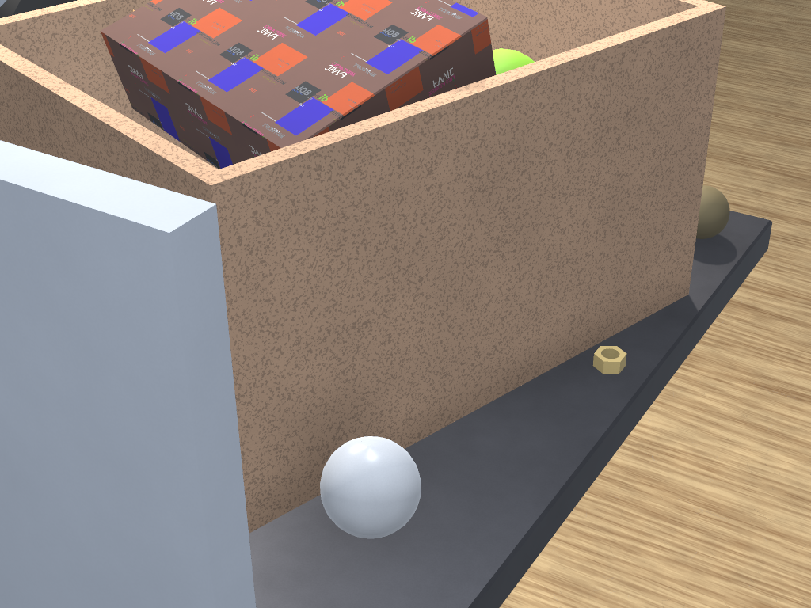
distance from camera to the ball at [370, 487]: 66.3 cm
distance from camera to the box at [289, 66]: 70.9 cm
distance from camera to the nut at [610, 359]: 83.0 cm
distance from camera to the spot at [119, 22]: 77.6 cm
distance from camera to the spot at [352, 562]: 68.0 cm
